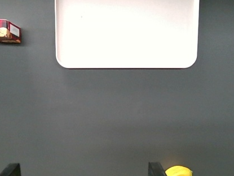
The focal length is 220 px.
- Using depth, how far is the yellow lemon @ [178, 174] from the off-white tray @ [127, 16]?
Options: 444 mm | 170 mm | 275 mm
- 444 mm
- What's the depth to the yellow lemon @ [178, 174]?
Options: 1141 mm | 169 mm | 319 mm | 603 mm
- 603 mm
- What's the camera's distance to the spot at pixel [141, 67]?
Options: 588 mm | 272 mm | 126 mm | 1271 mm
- 588 mm
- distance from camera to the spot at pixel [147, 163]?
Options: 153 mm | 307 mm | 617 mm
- 617 mm
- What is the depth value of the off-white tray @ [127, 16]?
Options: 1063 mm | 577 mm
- 577 mm
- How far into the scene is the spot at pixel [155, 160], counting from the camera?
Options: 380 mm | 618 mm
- 618 mm
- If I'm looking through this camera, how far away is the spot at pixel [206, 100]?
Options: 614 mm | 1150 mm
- 614 mm
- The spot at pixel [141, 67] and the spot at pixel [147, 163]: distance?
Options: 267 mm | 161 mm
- 267 mm
